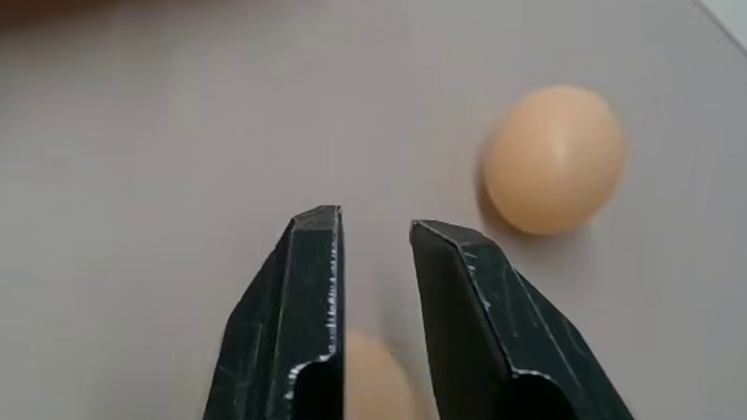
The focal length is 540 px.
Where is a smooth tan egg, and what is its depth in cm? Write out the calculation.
Position in the image: (554, 160)
Edge pixels: (503, 217), (606, 104)
Size in the image = √((606 - 503)² + (217 - 104)²) = 153 px
Physical size ≈ 4.3 cm
Depth = focal length · physical size / size in the image = 540 · 4.3 / 153 = 15.2 cm
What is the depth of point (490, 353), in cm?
6.4
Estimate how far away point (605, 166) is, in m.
0.147
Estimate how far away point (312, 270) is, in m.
0.071
